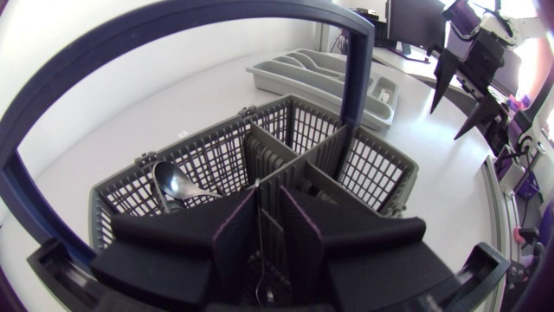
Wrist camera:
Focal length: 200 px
<question>Please give distance of pixel [235, 121] from pixel [349, 26]. (Unit: m)</question>
<answer>0.120</answer>
<question>Find a spoon and give the pixel.</question>
<answer>[173, 184]</answer>
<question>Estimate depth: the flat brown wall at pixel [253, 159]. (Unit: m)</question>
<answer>No flat brown wall visible</answer>
<question>Is pixel [332, 160] nearer to the camera than the organizer at pixel [271, 74], or the other way round?</question>
<answer>pixel [332, 160]</answer>
<question>Work out how far pixel [218, 76] is from the basket wall at pixel [215, 157]. (Unit: m)</question>
<answer>0.467</answer>
<question>How far back from the lens is pixel [217, 166], in m?</question>
<answer>0.179</answer>
